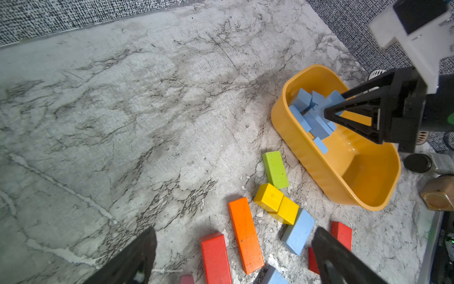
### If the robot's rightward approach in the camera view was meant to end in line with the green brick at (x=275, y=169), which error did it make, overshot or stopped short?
Stopped short.

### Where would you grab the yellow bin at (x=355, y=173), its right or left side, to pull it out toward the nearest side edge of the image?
Right.

